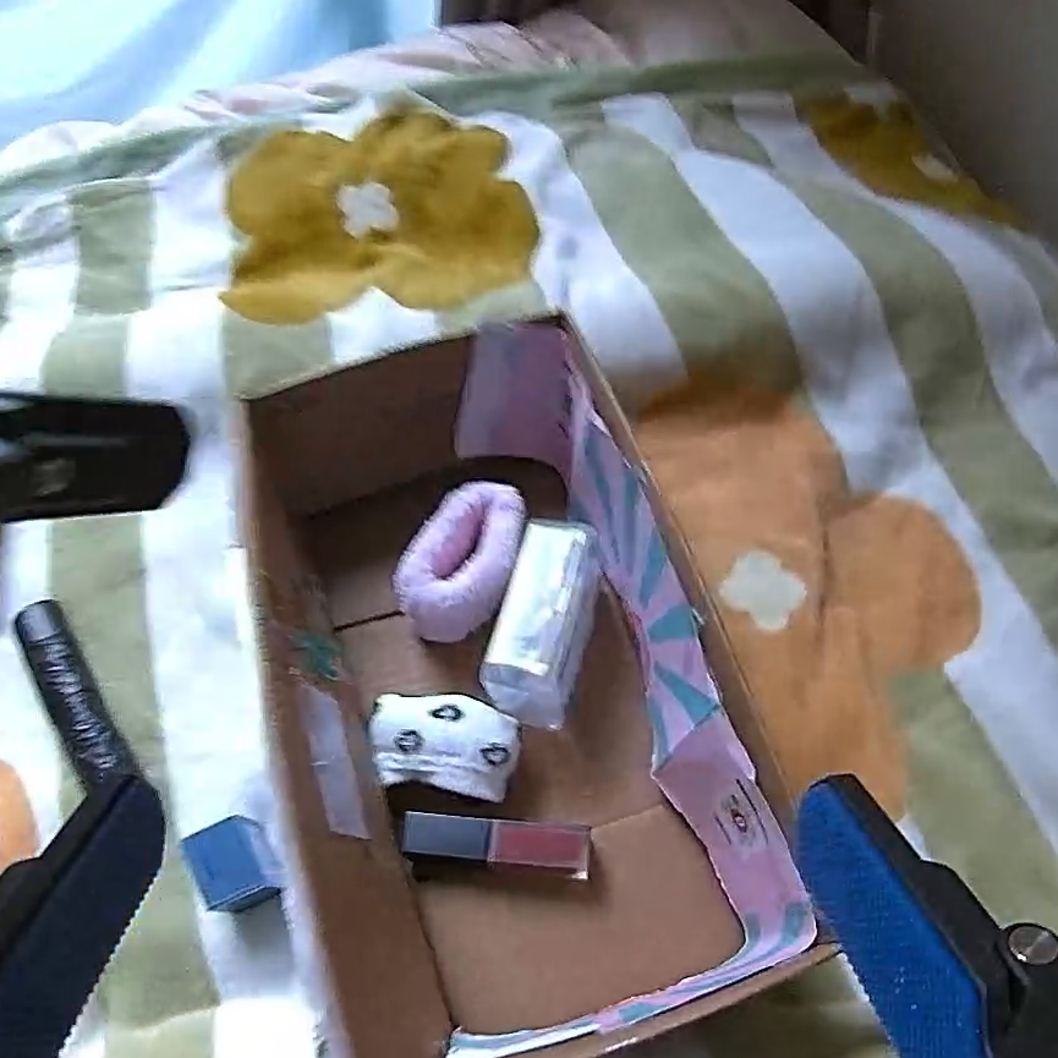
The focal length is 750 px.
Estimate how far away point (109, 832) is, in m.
0.092
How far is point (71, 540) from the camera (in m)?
0.427
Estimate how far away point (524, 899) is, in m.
0.313
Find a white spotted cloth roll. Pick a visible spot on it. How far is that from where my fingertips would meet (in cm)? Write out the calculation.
Where the fingertips would meet: at (479, 764), depth ≈ 12.9 cm
White spotted cloth roll: at (445, 744), depth ≈ 32.4 cm
Forward = object depth - fingertip depth = 32.4 - 12.9 = 19.5 cm
Right of the fingertips ≈ -1.3 cm
Down from the fingertips ≈ 4.6 cm
Total distance = √(forward² + right² + down²) = √(19.5² + (-1.3)² + 4.6²) = 20.1 cm
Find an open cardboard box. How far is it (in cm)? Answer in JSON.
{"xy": [280, 615], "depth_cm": 31.0}
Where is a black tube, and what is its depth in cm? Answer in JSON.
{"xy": [72, 683], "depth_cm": 37.5}
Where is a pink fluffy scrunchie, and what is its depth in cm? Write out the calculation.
Location: (458, 560)
Opposite edges: (418, 636), (503, 484)
Span in the image = √((503 - 418)² + (636 - 484)²) = 174 px
Real span ≈ 8.7 cm
Depth = focal length · real span / span in the image = 750 · 8.7 / 174 = 37.5 cm
